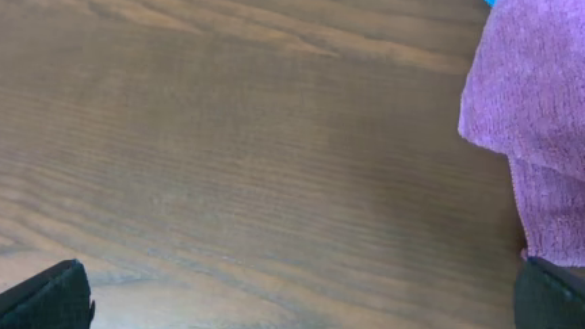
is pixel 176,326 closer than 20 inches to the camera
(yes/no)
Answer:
Yes.
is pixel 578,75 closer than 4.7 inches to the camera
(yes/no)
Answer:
No.
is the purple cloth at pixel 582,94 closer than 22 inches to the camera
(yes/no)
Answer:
Yes.
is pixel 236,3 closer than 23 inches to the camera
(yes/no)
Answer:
Yes.
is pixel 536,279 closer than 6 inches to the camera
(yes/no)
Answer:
Yes.
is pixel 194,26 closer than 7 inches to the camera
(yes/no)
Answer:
No.
